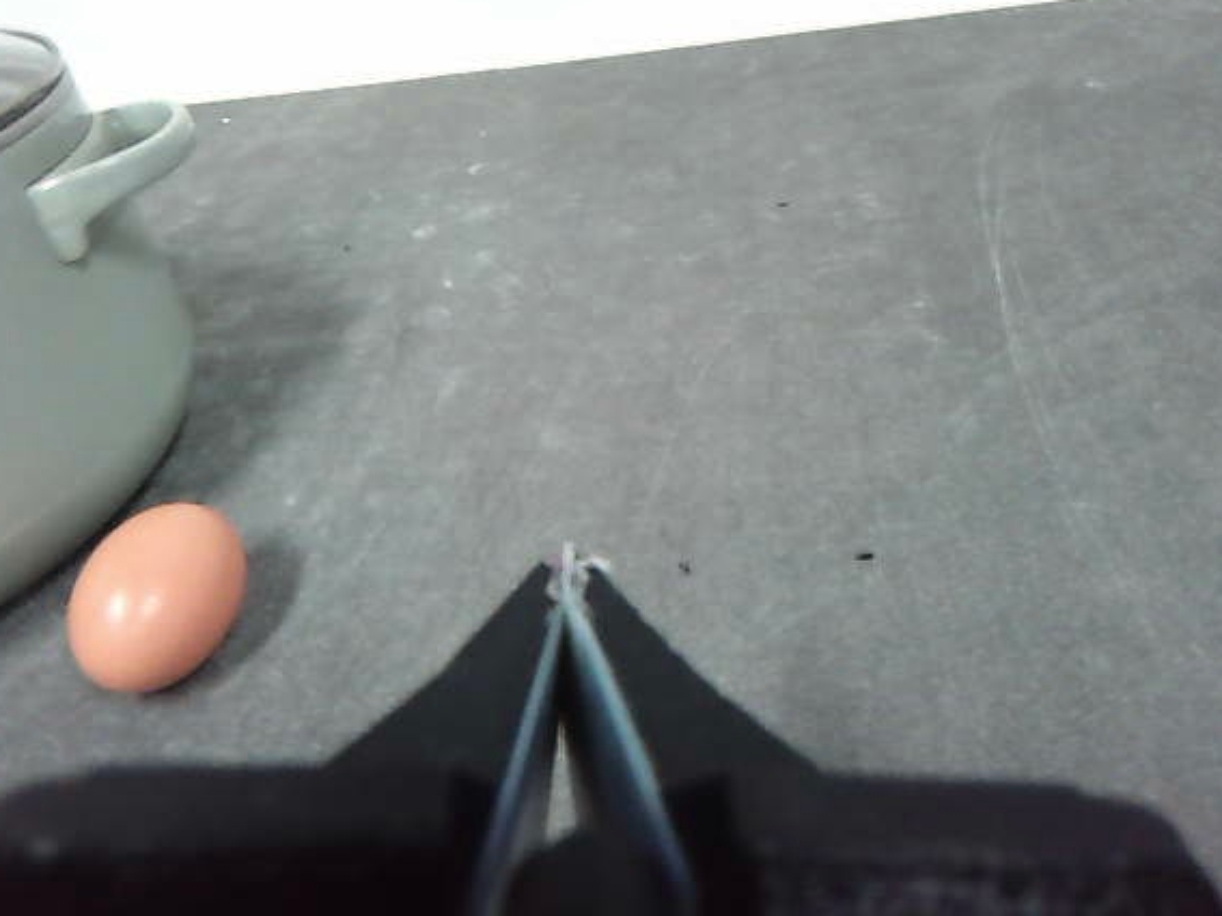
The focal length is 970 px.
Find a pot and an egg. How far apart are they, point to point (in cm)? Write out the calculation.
Pot: pixel (33, 343), depth: about 28.3 cm
Egg: pixel (158, 593), depth: about 26.4 cm
Gap across the image: about 8.2 cm
Depth gap = 28.3 - 26.4 = 1.9 cm
Straight-line distance = sqrt(gap across the image^2 + depth gap^2) = sqrt(8.2^2 + 1.9^2) = 8.4 cm
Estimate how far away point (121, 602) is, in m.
0.262
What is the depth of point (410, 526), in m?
0.322
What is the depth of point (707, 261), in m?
0.442
